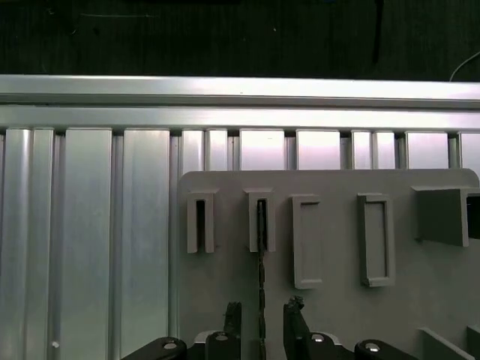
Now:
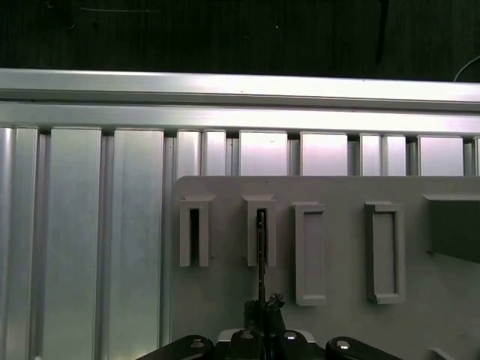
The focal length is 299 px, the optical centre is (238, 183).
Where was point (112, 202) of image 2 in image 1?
[122, 197]
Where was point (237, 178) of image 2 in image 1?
[238, 173]
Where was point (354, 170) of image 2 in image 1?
[346, 164]
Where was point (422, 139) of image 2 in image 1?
[409, 134]
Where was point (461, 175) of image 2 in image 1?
[446, 167]
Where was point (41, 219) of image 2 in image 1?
[57, 213]
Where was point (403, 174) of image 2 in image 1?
[393, 167]
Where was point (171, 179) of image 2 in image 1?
[177, 175]
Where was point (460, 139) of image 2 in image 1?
[445, 135]
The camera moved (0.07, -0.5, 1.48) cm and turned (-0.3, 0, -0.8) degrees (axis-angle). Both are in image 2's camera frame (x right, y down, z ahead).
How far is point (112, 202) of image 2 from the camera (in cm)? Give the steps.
Same point in image 1: (122, 197)
Lens distortion: small
With the camera's turn undone = (122, 197) rotated by (0.3, 0, 0.8) degrees = (122, 194)
Shift in x = 122 - 112 = 10 px
Pixels from centre = 122 - 238 = -116 px
Depth = (focal length * move right - pixels from centre * move ahead) / shift = (299 * 0.07 - (-116) * 1.48) / 10 = (20.93 - (-171.68)) / 10 = 192.61 / 10 = 19.3 cm
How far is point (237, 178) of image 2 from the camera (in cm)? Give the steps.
Same point in image 1: (238, 173)
Lens distortion: small
With the camera's turn undone = (238, 173) rotated by (0.3, 0, 0.8) degrees = (238, 171)
Shift in y = 171 - 178 = -7 px, too small to triangulate
Depth by eye ~ 18.2 cm
